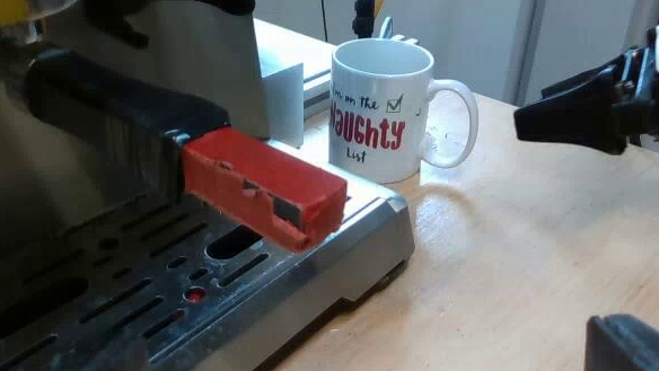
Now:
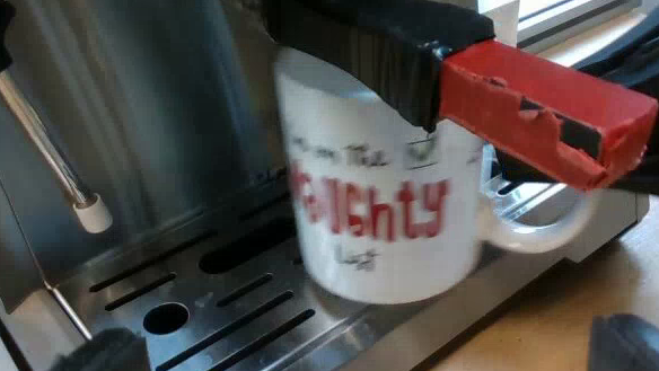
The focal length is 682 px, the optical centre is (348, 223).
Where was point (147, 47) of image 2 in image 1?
out of view
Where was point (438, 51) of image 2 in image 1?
[178, 138]
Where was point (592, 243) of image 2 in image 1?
[367, 281]
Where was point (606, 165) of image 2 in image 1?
[307, 232]
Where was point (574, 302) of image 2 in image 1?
[354, 336]
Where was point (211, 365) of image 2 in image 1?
out of view
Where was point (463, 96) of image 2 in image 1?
[200, 175]
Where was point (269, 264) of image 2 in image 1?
[53, 325]
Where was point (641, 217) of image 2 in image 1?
[408, 256]
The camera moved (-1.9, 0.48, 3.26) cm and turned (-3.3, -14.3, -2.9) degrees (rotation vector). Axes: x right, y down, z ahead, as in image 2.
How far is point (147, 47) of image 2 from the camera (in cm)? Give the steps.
Same point in image 1: out of view, so can't triangulate
Depth ≈ 30.2 cm
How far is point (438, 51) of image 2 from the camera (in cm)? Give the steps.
Same point in image 1: (178, 138)
Lens distortion: small
Corrected for the turn = (178, 138) rotated by (3.3, 14.3, 2.9) degrees = (356, 97)
Parallax in x = 356 − 438 = -82 px
Pixels from centre = 356 − 348 = 8 px
Depth = (focal length × move right − pixels from centre × move ahead) ÷ parallax = (682 × (-1.9) − 8 × 3.26) ÷ (-82) = (-1295.8 − 26.08) ÷ (-82) = -1321.88 ÷ (-82) = 16.1 cm
